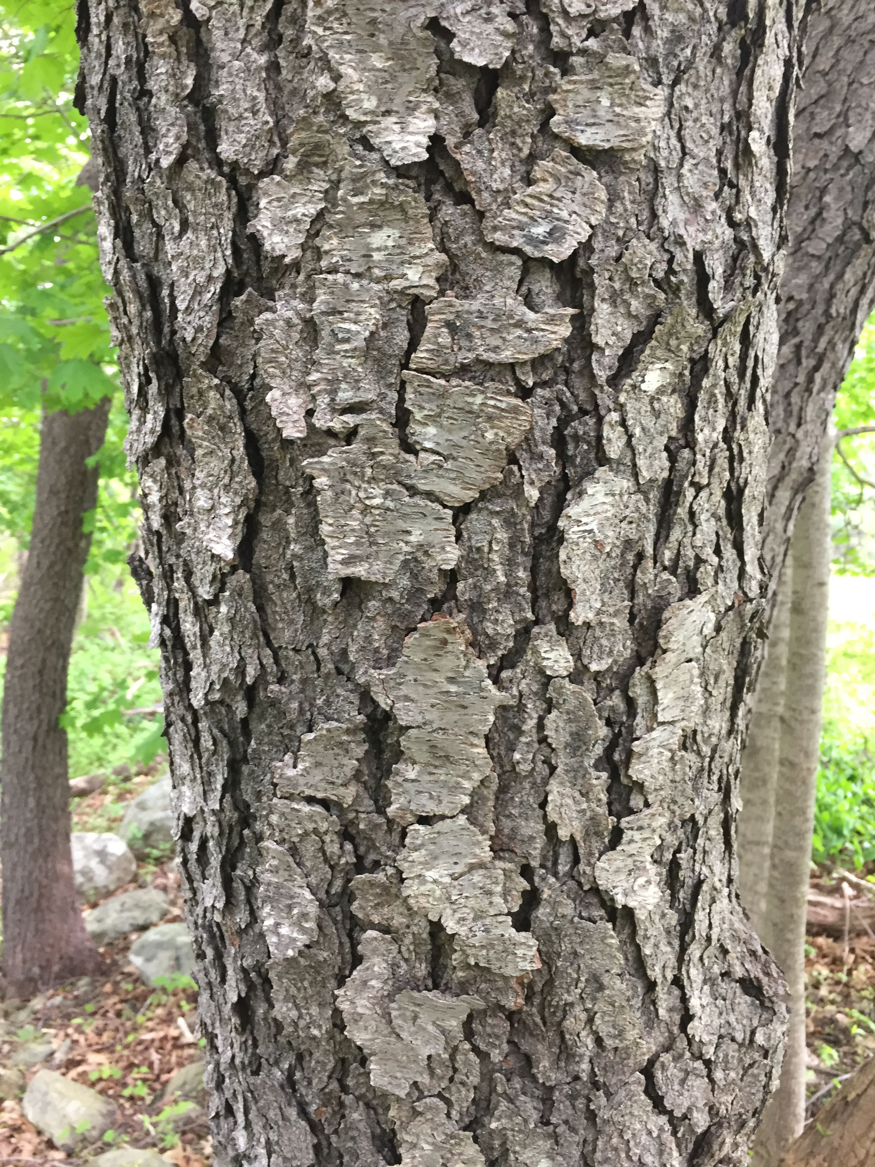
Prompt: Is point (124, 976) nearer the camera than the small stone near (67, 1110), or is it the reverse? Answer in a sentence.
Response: The small stone near (67, 1110) is nearer.

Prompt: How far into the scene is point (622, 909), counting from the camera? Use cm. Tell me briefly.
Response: 89.5 cm from the camera.

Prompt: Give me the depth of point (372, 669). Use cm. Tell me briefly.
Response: Roughly 86.5 cm.

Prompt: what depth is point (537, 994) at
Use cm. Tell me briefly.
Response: 89.2 cm from the camera.

